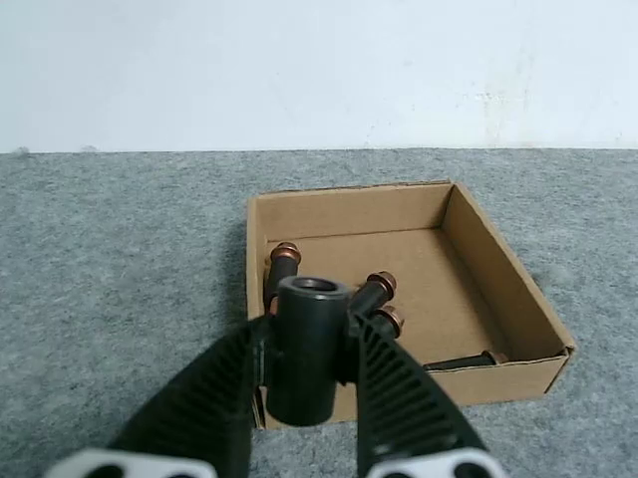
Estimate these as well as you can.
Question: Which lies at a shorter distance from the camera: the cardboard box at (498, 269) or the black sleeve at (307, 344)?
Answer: the black sleeve

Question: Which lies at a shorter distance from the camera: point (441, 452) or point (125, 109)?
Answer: point (441, 452)

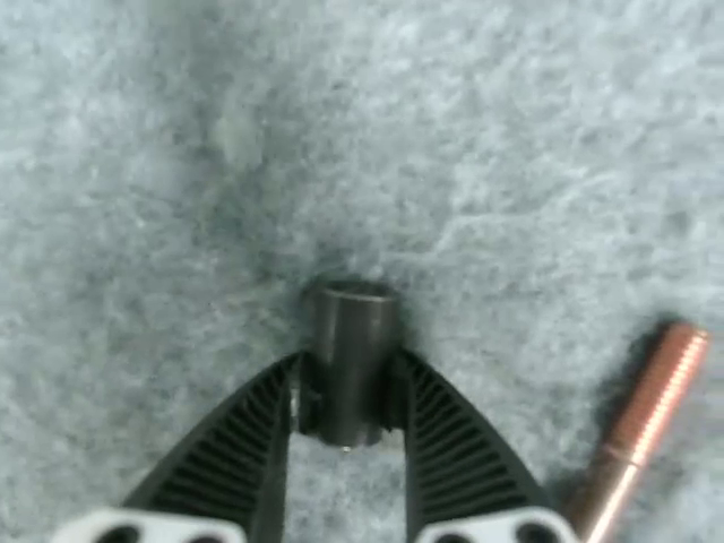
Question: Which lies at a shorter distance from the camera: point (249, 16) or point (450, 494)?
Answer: point (450, 494)

